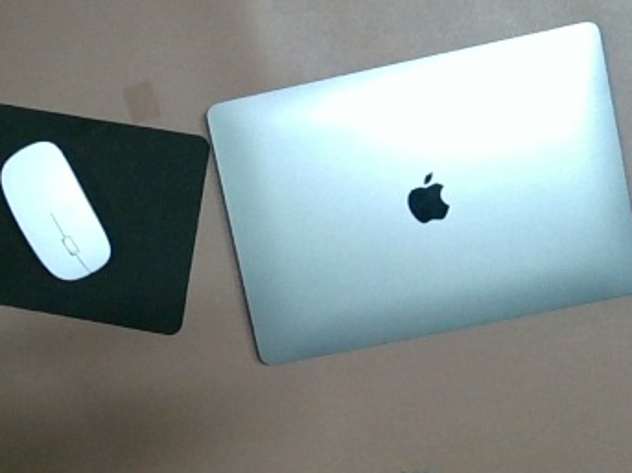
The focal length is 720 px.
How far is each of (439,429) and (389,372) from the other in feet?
0.201

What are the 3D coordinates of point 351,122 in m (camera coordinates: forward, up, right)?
(0.554, 0.088, 0.026)

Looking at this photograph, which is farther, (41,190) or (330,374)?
(330,374)

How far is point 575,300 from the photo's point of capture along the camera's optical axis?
57.6 cm

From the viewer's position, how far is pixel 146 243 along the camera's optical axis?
1.842 feet

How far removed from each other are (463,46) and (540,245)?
16.4 centimetres

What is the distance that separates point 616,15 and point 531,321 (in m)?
0.241

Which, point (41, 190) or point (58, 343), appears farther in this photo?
point (58, 343)

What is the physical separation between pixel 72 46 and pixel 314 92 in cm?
19.4

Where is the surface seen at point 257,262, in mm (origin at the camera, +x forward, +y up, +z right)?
(563, -20, -48)

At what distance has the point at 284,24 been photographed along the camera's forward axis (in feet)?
1.801

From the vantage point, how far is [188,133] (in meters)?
0.554

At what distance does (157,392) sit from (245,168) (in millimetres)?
197

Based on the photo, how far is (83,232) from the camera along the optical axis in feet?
1.772

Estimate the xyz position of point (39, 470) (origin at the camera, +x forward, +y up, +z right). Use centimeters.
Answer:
(57.7, -19.6, -23.1)

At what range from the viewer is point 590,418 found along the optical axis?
590 millimetres

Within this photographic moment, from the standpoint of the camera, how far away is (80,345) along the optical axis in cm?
56.8

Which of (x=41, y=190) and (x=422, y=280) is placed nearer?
(x=41, y=190)

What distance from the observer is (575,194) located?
56.7 cm

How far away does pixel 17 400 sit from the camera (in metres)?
0.570

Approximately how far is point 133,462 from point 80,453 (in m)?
0.045
